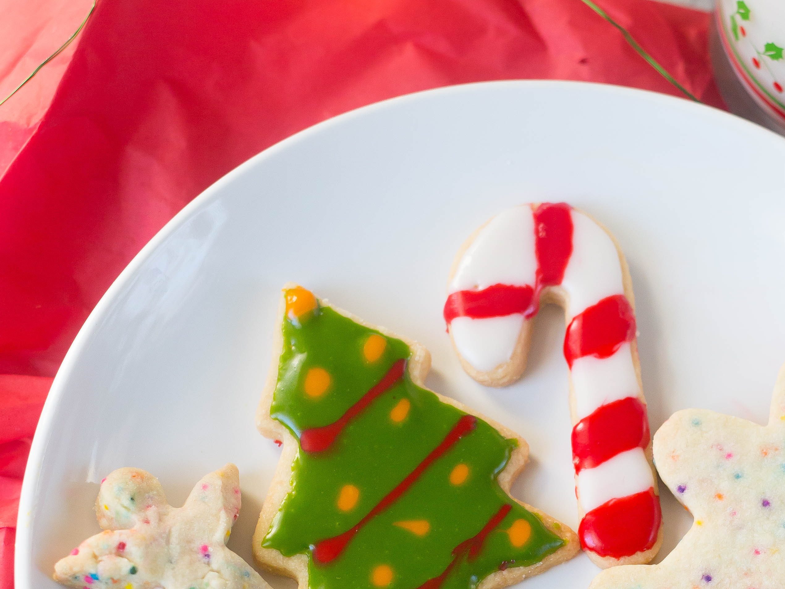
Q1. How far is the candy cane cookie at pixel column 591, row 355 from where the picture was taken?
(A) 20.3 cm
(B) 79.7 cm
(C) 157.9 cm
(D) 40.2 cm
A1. D

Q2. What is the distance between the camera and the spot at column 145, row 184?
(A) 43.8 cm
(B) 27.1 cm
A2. A

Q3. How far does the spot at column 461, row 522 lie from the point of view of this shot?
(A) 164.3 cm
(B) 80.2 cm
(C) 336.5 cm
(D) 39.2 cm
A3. D

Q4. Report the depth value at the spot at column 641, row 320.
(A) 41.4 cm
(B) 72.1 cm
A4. A

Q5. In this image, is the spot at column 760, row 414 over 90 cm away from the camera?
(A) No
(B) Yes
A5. A

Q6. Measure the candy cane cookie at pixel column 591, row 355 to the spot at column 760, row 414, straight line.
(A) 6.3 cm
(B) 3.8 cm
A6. B

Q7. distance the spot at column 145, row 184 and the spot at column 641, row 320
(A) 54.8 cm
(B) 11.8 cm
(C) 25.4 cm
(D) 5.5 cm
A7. B

